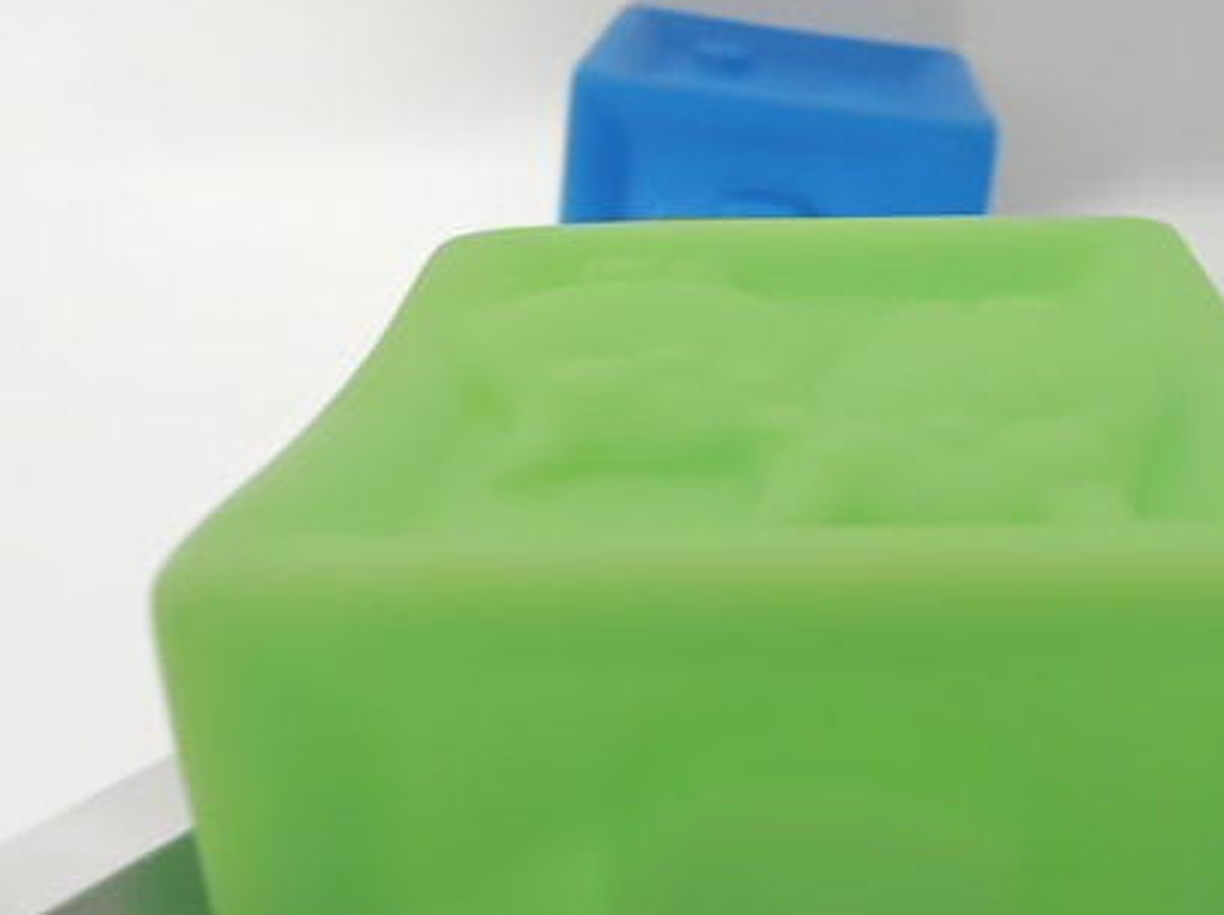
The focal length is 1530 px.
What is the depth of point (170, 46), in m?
0.24
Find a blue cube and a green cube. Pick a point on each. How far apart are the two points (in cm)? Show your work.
Blue cube: at (702, 113), depth ≈ 19.3 cm
Green cube: at (735, 596), depth ≈ 6.7 cm
Gap in the image plane ≈ 3.5 cm
Depth gap = 19.3 - 6.7 = 12.6 cm
Total distance = √(gap in the image plane² + depth gap²) = √(3.5² + 12.6²) = 13.1 cm
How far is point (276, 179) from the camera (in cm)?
24.6
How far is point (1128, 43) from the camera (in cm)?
23.7
